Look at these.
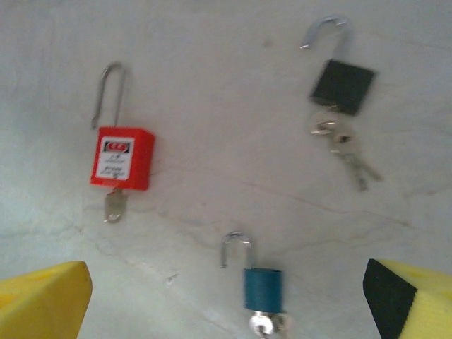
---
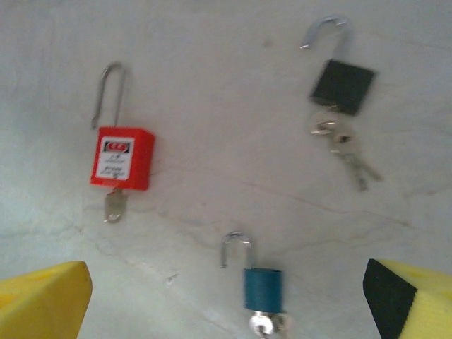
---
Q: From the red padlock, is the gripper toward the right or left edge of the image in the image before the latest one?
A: right
